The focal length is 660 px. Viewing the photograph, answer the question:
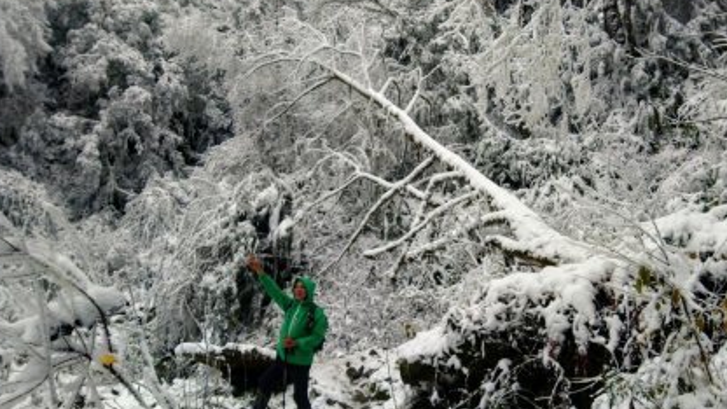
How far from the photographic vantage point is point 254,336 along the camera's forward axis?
9424mm

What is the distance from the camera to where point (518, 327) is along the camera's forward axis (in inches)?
180

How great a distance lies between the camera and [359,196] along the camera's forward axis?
10.5 meters

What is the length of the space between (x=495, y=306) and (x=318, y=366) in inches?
121

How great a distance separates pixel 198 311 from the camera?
9.47m

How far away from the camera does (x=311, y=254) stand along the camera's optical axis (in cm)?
967

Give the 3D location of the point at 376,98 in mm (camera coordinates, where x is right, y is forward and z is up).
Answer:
(188, 9098, 1427)

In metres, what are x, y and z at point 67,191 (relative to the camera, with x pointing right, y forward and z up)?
(-6.68, 15.65, 0.28)

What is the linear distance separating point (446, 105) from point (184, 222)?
14.3 ft

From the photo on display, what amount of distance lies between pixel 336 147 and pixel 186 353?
477cm

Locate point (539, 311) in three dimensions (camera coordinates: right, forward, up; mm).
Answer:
(1204, 4441, -736)

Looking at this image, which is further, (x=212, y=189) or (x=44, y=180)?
(x=44, y=180)

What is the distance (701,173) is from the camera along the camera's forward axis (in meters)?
5.32

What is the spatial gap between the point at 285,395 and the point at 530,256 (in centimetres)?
284

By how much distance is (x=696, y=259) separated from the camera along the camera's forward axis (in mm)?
3712

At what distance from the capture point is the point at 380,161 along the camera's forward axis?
10.4 metres

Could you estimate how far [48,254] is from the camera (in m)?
1.95

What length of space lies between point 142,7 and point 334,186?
10.1 m

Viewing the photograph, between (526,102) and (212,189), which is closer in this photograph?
(526,102)

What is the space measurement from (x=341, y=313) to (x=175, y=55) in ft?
34.5

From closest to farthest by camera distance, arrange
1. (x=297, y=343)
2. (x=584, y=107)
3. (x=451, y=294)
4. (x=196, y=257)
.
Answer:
(x=297, y=343) → (x=451, y=294) → (x=584, y=107) → (x=196, y=257)

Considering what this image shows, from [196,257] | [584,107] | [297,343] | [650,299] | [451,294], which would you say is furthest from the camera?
[196,257]

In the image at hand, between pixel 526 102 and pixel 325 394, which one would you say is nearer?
pixel 325 394
